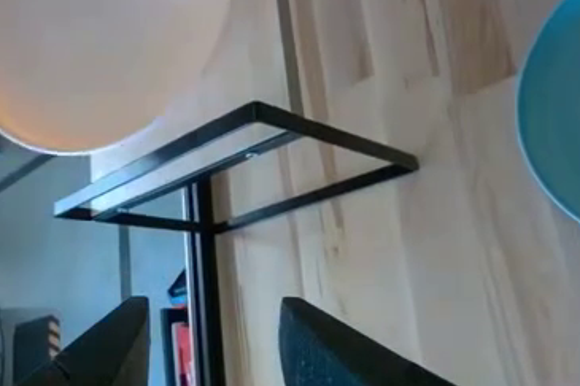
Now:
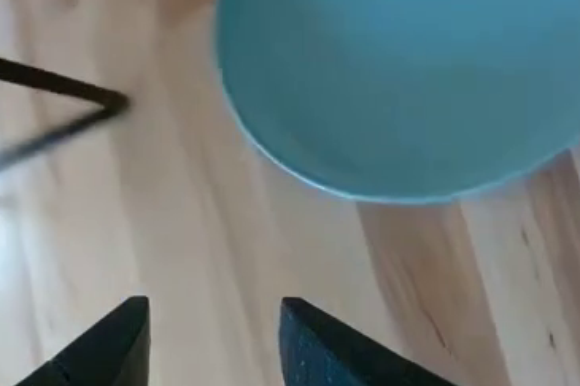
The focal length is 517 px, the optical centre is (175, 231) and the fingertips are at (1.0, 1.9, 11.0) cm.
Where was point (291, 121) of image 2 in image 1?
out of view
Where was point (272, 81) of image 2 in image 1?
[578, 146]
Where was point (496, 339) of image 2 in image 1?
out of view
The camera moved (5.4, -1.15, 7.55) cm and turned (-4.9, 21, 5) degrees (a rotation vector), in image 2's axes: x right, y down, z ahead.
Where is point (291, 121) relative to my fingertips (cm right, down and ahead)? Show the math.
Match in image 1: out of view, so can't triangulate
Depth ≈ 26.3 cm
Right of the camera = (x - centre x) × depth / focal length = (291 - 175) × 26.3 / 517 = 5.9 cm
Down from the camera = (y - centre y) × depth / focal length = (121 - 231) × 26.3 / 517 = -5.6 cm
Offset = (right, down, depth) - fingertips = (5.9, -5.6, 26.3) - (1.0, 1.9, 11.0) = (4.9, -7.5, 15.3) cm
Between the fingers? no
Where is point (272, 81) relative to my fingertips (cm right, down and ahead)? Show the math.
Match in image 1: (578, 146)
Lens distortion: too large to triangulate
Depth ≈ 26.9 cm
Right of the camera = (x - centre x) × depth / focal length = (272 - 175) × 26.9 / 517 = 5.0 cm
Down from the camera = (y - centre y) × depth / focal length = (81 - 231) × 26.9 / 517 = -7.8 cm
Offset = (right, down, depth) - fingertips = (5.0, -7.8, 26.9) - (1.0, 1.9, 11.0) = (4.0, -9.7, 15.9) cm
Between the fingers? no
